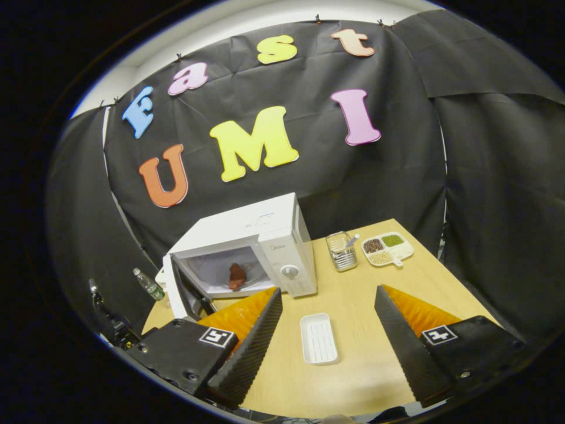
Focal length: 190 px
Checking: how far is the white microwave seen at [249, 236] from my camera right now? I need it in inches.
Around 17.9 inches
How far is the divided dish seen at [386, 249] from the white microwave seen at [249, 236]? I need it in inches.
Around 17.4 inches
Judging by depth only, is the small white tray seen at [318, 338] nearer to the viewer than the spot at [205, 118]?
Yes
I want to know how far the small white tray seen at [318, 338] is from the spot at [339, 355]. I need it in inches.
Around 3.0 inches
